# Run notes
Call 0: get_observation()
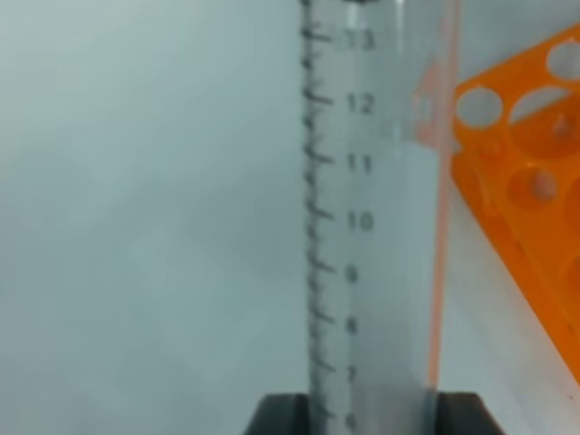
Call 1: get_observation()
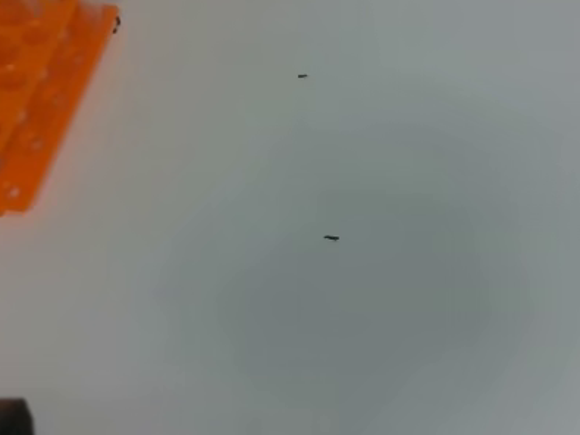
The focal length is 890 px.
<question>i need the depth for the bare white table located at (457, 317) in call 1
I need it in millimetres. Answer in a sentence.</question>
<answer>The image puts the bare white table located at (457, 317) in call 1 at a depth of 438 mm.</answer>
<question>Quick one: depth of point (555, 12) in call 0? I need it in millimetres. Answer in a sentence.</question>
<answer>Point (555, 12) in call 0 sits 321 mm from the camera.</answer>
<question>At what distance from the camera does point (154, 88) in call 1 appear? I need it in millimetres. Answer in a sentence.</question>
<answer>Point (154, 88) in call 1 appears at a camera distance of 551 mm.</answer>
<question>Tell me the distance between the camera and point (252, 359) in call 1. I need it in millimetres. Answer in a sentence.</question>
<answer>The scene depth at point (252, 359) in call 1 is 427 mm.</answer>
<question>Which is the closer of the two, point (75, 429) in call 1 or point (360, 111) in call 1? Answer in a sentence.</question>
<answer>In the comparison between point (75, 429) in call 1 and point (360, 111) in call 1, the closer to the camera is point (75, 429) in call 1.</answer>
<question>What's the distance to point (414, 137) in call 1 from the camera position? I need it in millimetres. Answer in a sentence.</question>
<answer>The depth of point (414, 137) in call 1 is 517 mm.</answer>
